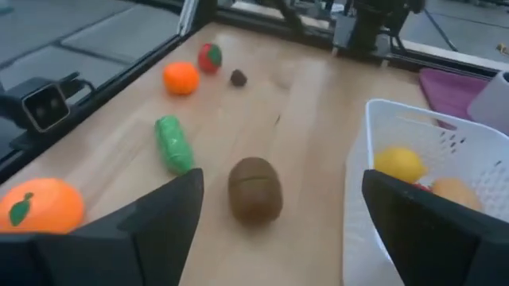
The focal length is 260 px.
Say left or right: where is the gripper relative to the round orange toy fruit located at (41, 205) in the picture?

right

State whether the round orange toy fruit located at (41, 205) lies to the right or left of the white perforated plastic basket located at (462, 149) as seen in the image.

left

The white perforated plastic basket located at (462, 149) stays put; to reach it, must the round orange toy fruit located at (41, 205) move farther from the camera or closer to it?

farther

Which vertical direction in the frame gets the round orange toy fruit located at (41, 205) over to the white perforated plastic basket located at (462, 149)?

up

